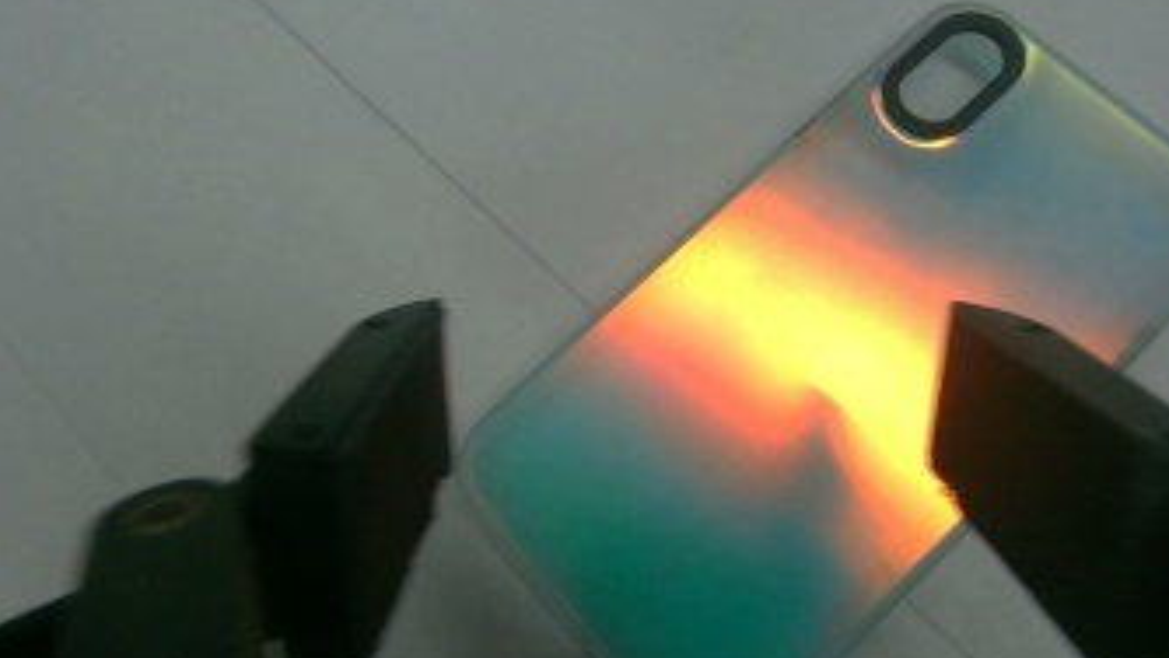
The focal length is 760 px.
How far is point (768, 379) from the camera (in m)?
0.15
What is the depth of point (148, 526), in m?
0.06
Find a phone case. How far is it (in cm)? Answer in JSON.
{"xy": [827, 369], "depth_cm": 15.0}
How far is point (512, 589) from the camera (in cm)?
14.5
